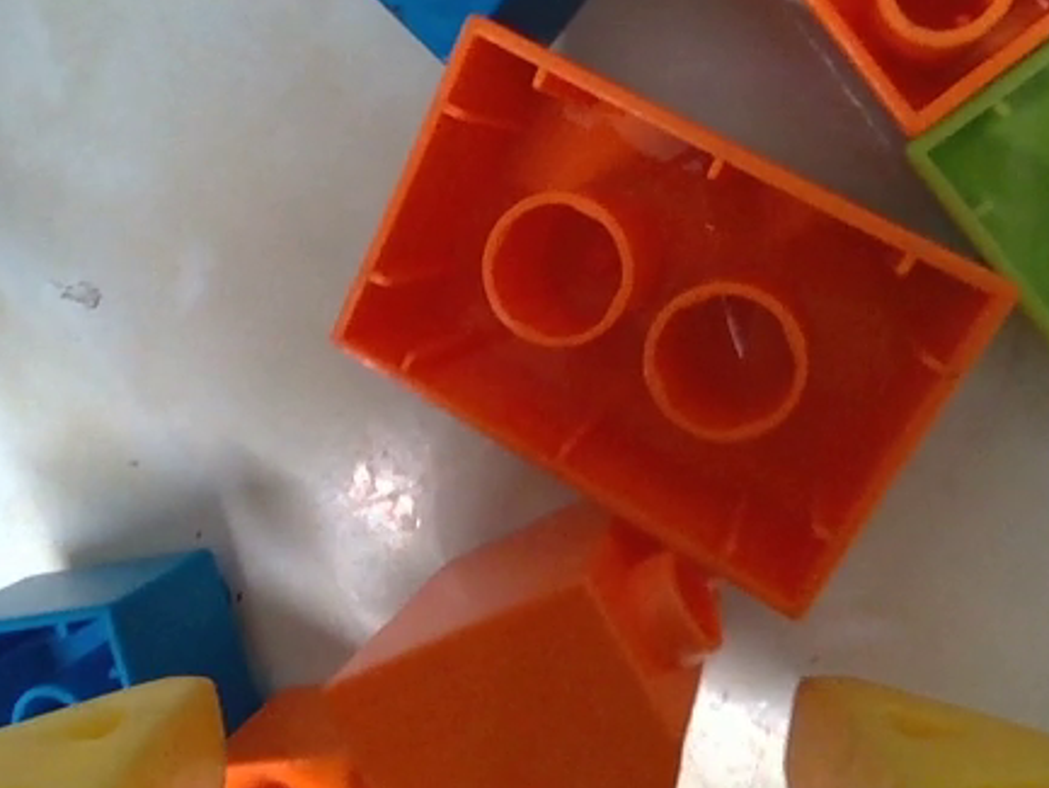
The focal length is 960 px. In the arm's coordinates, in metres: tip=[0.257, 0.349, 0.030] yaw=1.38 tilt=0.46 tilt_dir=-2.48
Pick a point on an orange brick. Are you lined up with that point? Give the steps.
Orange brick: pixel (500, 757)
Spot straight below the gripper: (505, 724)
Gap right in the picture ≈ 0.004 m
Gap up in the picture ≈ 0.005 m, after correcting for the viewing angle (in raw pixels, the point is below the landing spot)
Picture right, in the arm's axes = (cos(yaw), sin(yaw)) = (cos(1.38), sin(1.38)) = (0.190, 0.982)
Picture up, in the arm's axes = (-sin(yaw), cos(yaw)) = (-0.982, 0.190)
Move = gap right * picture right + gap up * picture up = 0.004 * (0.190, 0.982) + 0.005 * (-0.982, 0.190) = (-0.004, 0.005) m
Target = tip + move = (0.257, 0.349) + (-0.004, 0.005) = (0.253, 0.354) m
Distance to move = sqrt((-0.004)^2 + 0.005^2) = 0.006 m
Lined up (within 0.02 m)? 0.006 < 0.02, so yes
